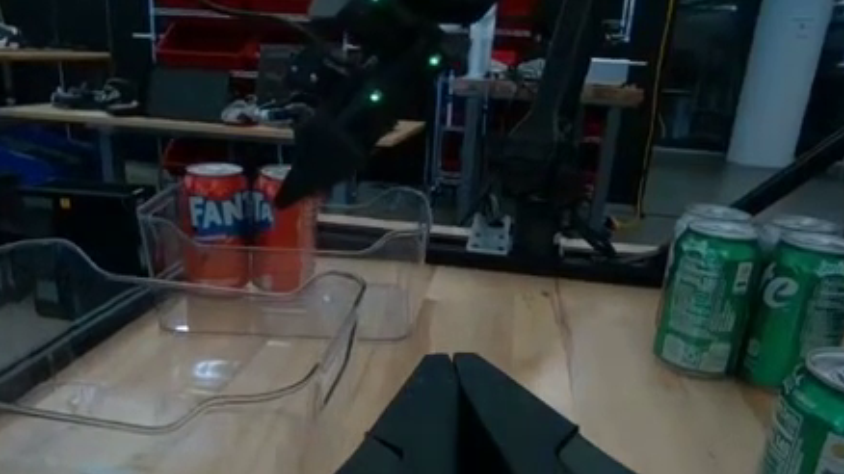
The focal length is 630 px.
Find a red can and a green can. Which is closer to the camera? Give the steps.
Red can: at (214, 220), depth ~ 61.3 cm
Green can: at (715, 251), depth ~ 49.8 cm
Comparison: 49.8 < 61.3
Closer: green can
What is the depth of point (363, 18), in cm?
49.9
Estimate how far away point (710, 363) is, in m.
0.52
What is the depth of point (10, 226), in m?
2.74
